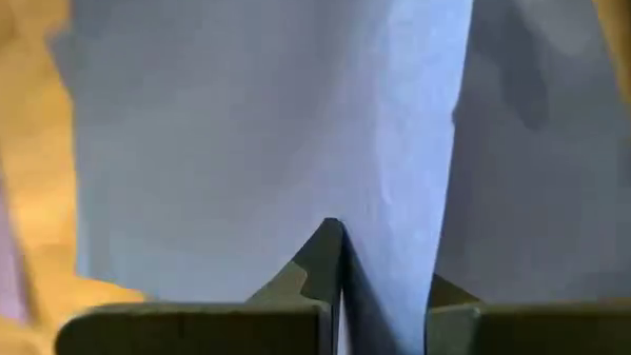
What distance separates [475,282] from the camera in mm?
177

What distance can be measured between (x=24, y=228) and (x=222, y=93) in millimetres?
255

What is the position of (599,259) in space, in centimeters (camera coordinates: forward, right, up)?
(15.8, 13.2, -3.8)

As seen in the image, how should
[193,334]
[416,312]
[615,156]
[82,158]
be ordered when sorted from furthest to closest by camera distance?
[82,158] > [615,156] > [416,312] > [193,334]

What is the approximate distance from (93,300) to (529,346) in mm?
349

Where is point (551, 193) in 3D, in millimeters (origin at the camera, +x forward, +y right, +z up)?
(160, 111, -7)

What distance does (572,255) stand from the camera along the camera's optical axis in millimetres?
161

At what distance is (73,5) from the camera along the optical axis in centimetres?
24.4

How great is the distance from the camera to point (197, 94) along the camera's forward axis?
0.22 meters

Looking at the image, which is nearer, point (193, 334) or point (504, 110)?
point (193, 334)

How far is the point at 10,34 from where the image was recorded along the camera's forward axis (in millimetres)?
274

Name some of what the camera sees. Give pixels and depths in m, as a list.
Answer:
- blue paper [292,123]: 0.198 m

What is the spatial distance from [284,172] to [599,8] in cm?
16.4

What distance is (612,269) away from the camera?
15.6cm

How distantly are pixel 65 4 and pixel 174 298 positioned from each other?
23.2 cm

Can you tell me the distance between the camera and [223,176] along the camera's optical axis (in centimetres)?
22.0

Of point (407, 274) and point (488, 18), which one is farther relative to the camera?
point (488, 18)

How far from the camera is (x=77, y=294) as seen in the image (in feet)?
0.99
